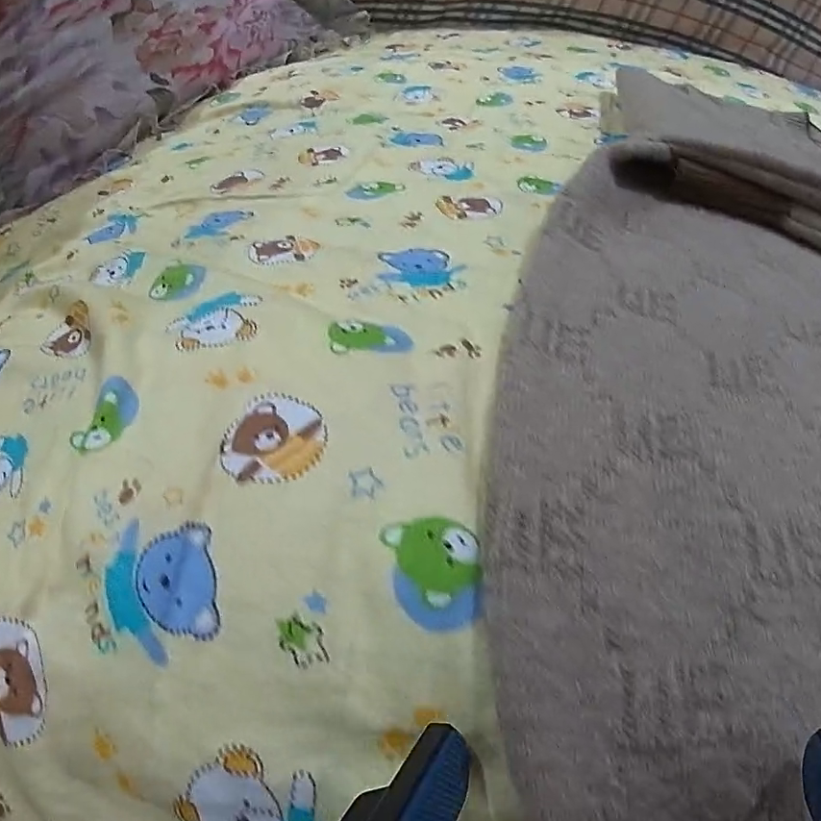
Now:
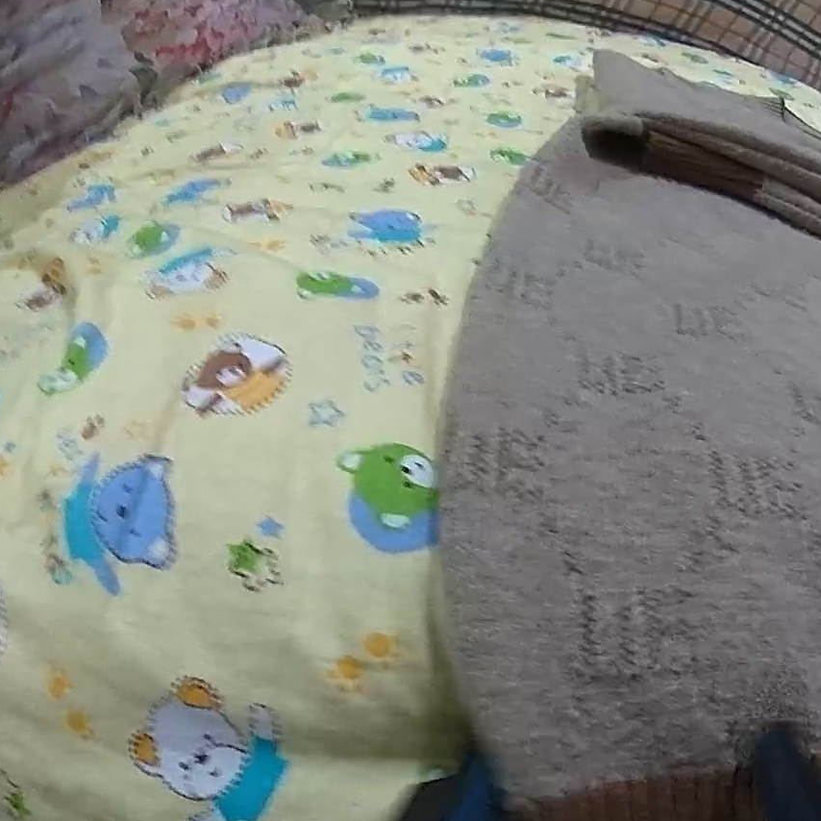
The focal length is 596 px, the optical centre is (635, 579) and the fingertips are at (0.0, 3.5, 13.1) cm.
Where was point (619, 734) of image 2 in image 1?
[658, 801]
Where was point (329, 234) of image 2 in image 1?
[358, 276]
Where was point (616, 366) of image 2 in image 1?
[652, 428]
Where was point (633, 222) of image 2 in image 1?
[663, 260]
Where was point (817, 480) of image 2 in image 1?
out of view
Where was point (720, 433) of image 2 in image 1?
[754, 499]
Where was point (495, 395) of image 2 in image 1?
[535, 466]
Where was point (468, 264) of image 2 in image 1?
[501, 311]
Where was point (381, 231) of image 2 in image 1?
[410, 273]
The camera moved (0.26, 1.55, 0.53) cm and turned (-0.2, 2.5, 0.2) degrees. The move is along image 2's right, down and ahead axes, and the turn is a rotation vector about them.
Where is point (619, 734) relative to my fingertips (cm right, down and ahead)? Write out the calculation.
Same point in image 1: (658, 801)
Lens distortion: too large to triangulate
Depth ≈ 10.9 cm
Right of the camera = (x - centre x) · depth / focal length = (619 - 635) · 10.9 / 596 = -0.3 cm
Down from the camera = (y - centre y) · depth / focal length = (734 - 579) · 10.9 / 596 = 2.8 cm
Offset = (right, down, depth) - fingertips = (-0.3, 2.8, 10.9) - (0.0, 3.5, 13.1) = (-0.3, -0.7, -2.2) cm
Would the fingertips close on that exact spot? maybe
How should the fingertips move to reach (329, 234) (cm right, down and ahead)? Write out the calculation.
Same point in image 1: (358, 276)
Lens distortion: too large to triangulate
Depth ≈ 16.9 cm
Right of the camera ≈ -11.2 cm
Down from the camera ≈ -12.6 cm
Offset = (right, down, depth) - fingertips = (-11.2, -12.6, 16.9) - (0.0, 3.5, 13.1) = (-11.2, -16.1, 3.8) cm
Would the fingertips close on that exact spot? no
